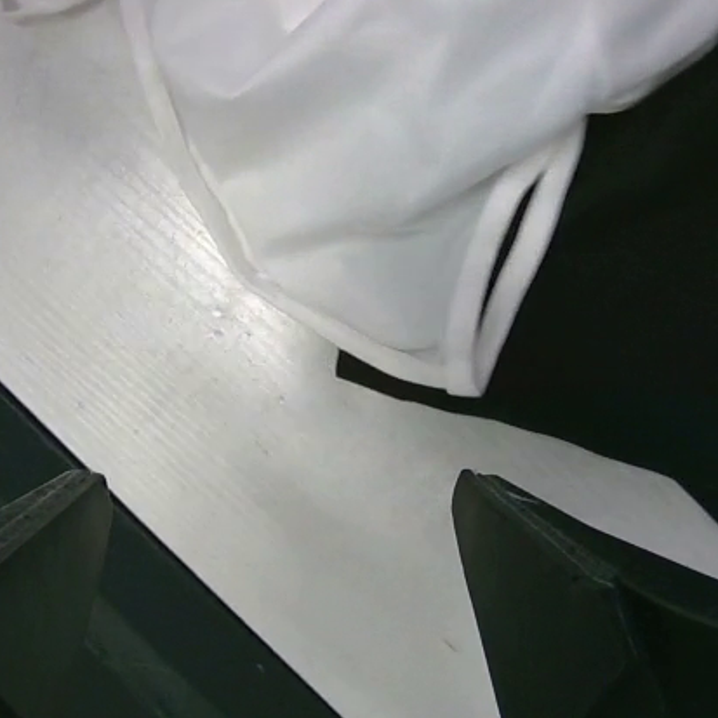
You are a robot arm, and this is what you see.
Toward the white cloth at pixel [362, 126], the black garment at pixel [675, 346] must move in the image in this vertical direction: up.
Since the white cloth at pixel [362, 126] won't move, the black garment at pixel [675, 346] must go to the left in the image to meet it.
